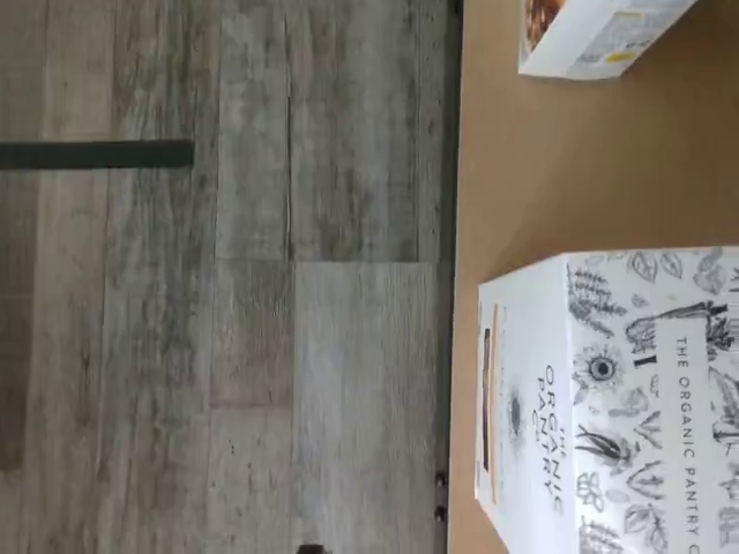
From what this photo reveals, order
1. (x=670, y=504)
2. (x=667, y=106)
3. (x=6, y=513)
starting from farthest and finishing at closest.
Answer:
(x=6, y=513), (x=667, y=106), (x=670, y=504)

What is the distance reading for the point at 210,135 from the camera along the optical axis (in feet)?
1.537

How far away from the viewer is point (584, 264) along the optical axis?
210mm

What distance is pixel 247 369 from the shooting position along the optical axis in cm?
45.9

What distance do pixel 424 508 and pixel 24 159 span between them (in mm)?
351

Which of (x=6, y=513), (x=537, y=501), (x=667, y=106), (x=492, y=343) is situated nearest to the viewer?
(x=537, y=501)

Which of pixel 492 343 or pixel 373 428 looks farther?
pixel 373 428

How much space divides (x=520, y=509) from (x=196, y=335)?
0.262 meters

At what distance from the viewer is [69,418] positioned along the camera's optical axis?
455 mm

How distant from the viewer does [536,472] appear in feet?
0.811

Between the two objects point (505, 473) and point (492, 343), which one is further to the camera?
point (492, 343)

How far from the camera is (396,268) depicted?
467mm

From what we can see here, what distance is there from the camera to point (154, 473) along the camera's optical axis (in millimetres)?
454

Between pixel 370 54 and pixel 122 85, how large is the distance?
16.7 cm

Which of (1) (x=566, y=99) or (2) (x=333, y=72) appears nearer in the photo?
(1) (x=566, y=99)

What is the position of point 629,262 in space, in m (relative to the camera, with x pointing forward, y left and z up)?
(0.209, -0.075, 0.008)

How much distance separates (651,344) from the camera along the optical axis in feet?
0.673

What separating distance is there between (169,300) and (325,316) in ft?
0.339

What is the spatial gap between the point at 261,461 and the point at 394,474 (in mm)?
87

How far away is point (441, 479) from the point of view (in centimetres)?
41.2

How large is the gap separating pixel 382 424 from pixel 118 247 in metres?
0.210

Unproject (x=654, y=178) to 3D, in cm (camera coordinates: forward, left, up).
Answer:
(39.4, -15.5, 6.3)

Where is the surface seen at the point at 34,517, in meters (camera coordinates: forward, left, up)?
(0.451, 0.222, -0.146)
